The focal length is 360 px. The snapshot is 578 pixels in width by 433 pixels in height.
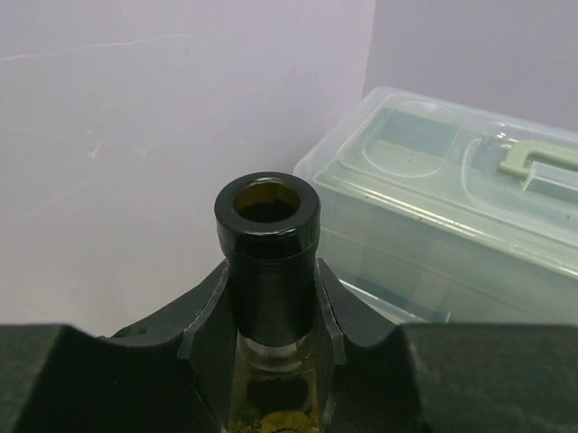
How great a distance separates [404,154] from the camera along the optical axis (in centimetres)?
28.5

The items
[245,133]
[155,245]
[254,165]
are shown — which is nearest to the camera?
[155,245]

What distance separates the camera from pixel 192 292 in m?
0.102

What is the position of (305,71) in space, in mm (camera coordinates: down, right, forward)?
(-157, 14, 372)

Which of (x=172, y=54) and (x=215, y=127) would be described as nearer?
(x=172, y=54)

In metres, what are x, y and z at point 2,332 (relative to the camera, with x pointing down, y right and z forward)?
(0.011, -0.028, 0.034)

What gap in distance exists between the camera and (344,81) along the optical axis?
1.506 feet

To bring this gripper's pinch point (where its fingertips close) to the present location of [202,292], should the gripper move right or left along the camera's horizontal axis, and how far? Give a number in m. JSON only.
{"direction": "left", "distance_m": 0.019}

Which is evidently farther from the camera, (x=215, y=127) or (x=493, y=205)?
(x=215, y=127)

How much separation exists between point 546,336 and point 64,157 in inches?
8.99

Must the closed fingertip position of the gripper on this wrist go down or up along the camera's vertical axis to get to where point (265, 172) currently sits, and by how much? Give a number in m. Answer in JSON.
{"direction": "up", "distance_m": 0.034}

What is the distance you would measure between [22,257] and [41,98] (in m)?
0.090

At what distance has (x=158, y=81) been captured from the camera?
0.228 meters

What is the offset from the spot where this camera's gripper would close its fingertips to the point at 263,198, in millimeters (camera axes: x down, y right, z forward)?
(-26, -2, -36)

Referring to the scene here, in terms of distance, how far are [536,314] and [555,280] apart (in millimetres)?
36

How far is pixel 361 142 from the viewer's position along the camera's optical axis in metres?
0.295

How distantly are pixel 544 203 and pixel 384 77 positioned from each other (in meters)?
0.320

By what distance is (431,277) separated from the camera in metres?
0.270

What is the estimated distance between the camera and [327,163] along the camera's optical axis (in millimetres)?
278

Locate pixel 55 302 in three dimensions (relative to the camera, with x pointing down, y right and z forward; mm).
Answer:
(54, -155, 229)

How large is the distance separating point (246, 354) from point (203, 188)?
0.198m

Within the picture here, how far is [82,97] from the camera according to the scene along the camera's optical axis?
19.2cm

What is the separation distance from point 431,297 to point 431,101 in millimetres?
194

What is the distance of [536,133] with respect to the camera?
1.012ft

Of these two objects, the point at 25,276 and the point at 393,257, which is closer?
the point at 25,276

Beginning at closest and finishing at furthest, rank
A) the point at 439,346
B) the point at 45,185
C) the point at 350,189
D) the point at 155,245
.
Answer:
the point at 439,346 < the point at 45,185 < the point at 350,189 < the point at 155,245

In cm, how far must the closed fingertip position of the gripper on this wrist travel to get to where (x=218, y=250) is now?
22.7
